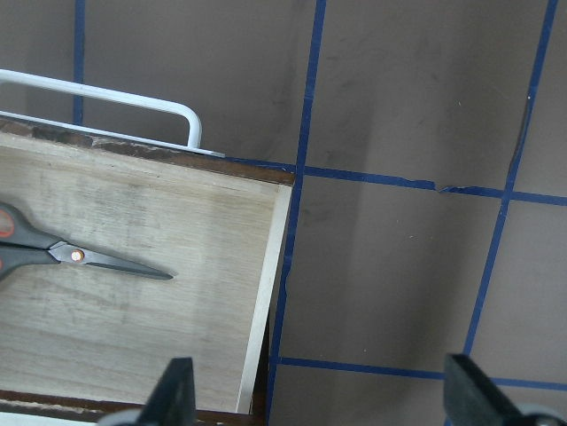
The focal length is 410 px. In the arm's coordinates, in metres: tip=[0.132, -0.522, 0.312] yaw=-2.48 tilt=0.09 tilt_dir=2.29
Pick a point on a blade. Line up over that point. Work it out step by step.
Blade: at (64, 252)
Going straight down, the gripper lands at: (294, 215)
Error right in the image ≈ -0.195 m
Error up in the image ≈ -0.004 m
Image right, in the arm's axes = (cos(yaw), sin(yaw)) = (cos(-2.48), sin(-2.48)) = (-0.789, -0.614)
Image up, in the arm's axes = (-sin(yaw), cos(yaw)) = (0.614, -0.789)
Move = error right · image right + error up · image up = -0.195 · (-0.789, -0.614) + (-0.004) · (0.614, -0.789) = (0.151, 0.123) m
New position = tip + move = (0.132, -0.522) + (0.151, 0.123) = (0.283, -0.399) m
Length of the move = √(0.151² + 0.123²) = 0.195 m
Lined up before moving (within 0.02 m)? 0.195 ≥ 0.02, so no
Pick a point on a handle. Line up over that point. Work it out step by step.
Handle: at (16, 231)
Going straight down, the gripper lands at: (294, 215)
Error right in the image ≈ -0.231 m
Error up in the image ≈ 0.015 m (measured in the arm's xy plane; from this camera angle, the point appears below the landing spot)
Image right, in the arm's axes = (cos(yaw), sin(yaw)) = (cos(-2.48), sin(-2.48)) = (-0.789, -0.614)
Image up, in the arm's axes = (-sin(yaw), cos(yaw)) = (0.614, -0.789)
Move = error right · image right + error up · image up = -0.231 · (-0.789, -0.614) + 0.015 · (0.614, -0.789) = (0.191, 0.130) m
New position = tip + move = (0.132, -0.522) + (0.191, 0.130) = (0.323, -0.392) m
Length of the move = √(0.191² + 0.130²) = 0.231 m
Lined up before moving (within 0.02 m)? 0.231 ≥ 0.02, so no
